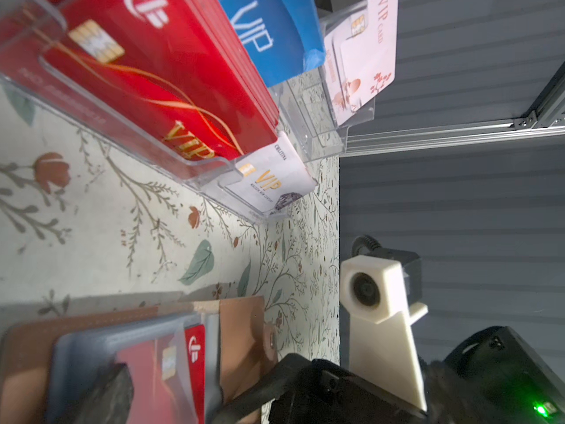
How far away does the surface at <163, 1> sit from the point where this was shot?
0.073 m, roughly.
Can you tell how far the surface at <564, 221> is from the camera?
About 0.637 m from the camera.
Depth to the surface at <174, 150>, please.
Depth: 0.128 m.
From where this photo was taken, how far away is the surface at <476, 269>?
The depth is 0.664 m.
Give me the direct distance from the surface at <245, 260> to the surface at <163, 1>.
0.177 m
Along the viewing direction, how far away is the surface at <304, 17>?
About 0.118 m from the camera.
